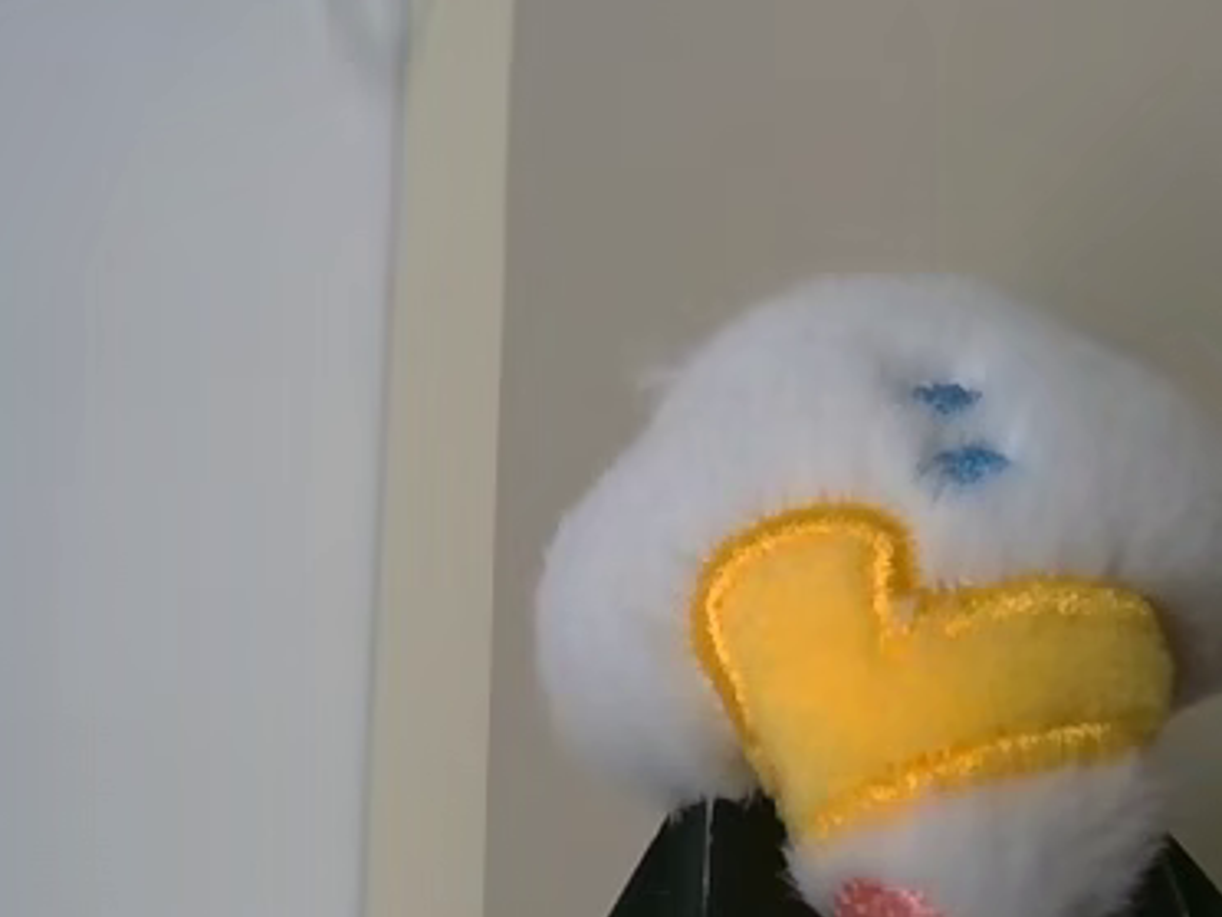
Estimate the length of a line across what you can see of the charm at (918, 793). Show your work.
Real size: about 3.7 cm
Opposite edges: (545, 657), (1137, 873)
Apparent size = sqrt((1137 - 545)^2 + (873 - 657)^2) = 630 px
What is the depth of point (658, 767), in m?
0.076
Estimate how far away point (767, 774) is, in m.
0.072
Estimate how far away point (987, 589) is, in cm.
6.7
